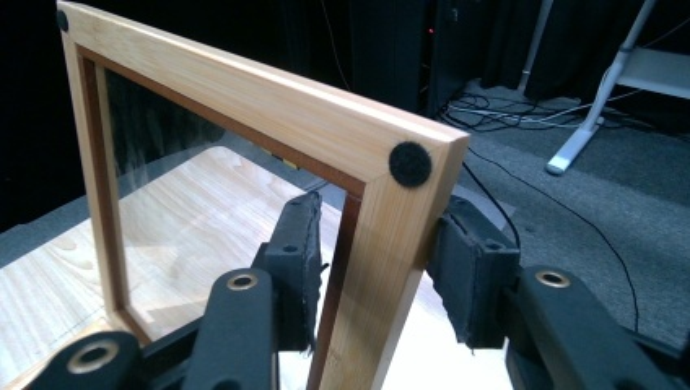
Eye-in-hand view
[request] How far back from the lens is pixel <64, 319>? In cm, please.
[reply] 36.6 cm
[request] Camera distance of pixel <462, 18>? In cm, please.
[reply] 147.8 cm
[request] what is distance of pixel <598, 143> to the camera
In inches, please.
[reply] 61.8 in
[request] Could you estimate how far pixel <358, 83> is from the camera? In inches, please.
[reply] 61.0 in
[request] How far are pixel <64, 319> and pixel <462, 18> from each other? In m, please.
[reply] 1.619 m
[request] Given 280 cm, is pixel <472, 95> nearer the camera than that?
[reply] yes
